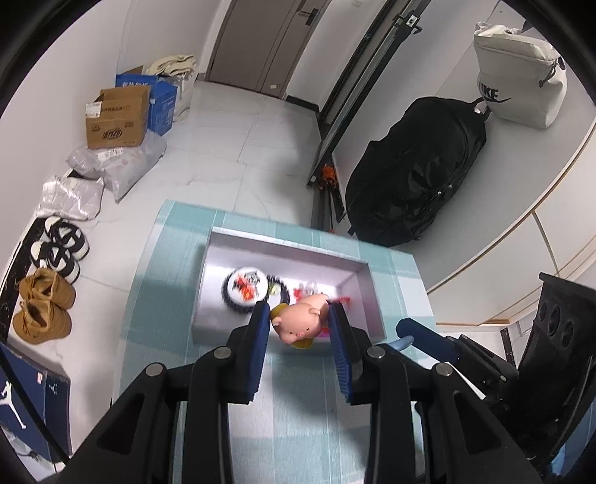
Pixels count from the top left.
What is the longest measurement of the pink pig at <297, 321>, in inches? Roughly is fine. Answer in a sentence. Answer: The estimated length of the pink pig at <297, 321> is 1 inch.
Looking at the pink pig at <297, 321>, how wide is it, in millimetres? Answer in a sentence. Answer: The pink pig at <297, 321> measures 19 millimetres across.
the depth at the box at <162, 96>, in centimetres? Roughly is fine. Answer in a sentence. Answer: The box at <162, 96> is at a depth of 75 centimetres.
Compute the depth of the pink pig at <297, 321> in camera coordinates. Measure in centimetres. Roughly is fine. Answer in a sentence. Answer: Measured from the camera, the pink pig at <297, 321> is 11 centimetres away.
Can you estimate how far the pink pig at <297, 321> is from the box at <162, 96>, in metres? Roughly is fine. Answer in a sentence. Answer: As the crow flies, the box at <162, 96> to the pink pig at <297, 321> is 1.19 metres.
